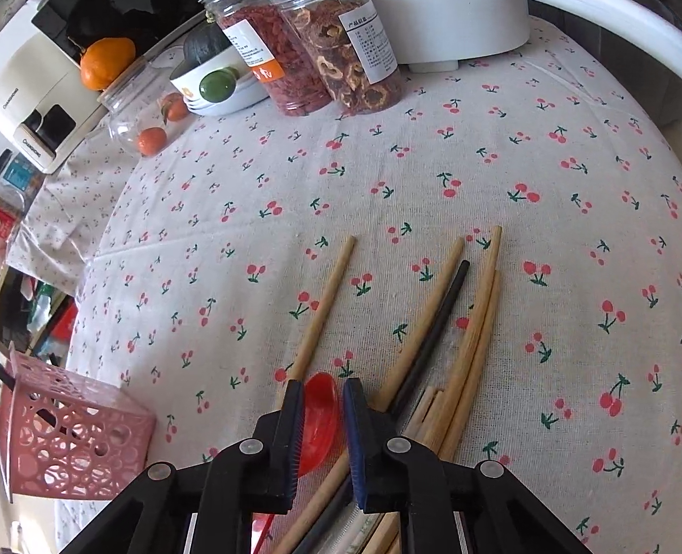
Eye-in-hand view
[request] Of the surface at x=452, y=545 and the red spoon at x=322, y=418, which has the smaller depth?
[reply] surface at x=452, y=545
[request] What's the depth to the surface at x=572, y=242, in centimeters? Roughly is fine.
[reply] 11
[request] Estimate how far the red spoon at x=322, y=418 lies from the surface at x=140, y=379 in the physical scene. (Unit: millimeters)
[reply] 148
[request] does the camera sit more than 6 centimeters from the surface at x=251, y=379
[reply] yes
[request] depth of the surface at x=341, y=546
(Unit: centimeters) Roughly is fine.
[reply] 9
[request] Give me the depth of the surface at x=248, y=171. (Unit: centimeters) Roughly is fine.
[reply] 22
